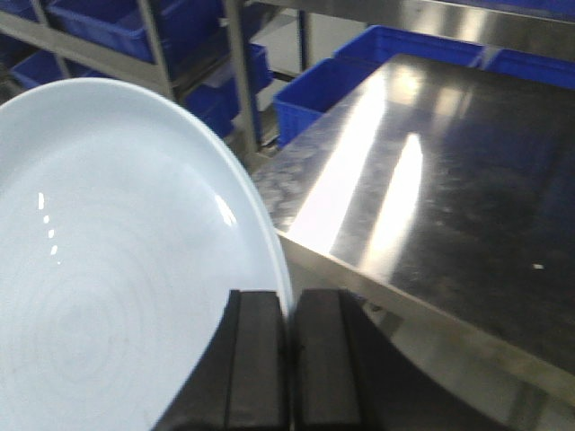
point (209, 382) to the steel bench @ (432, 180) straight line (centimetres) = 51.6
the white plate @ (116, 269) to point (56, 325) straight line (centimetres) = 3.4
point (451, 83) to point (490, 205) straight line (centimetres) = 30.9
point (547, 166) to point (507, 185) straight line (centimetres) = 6.8
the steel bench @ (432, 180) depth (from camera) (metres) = 0.552
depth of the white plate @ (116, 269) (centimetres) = 18.1
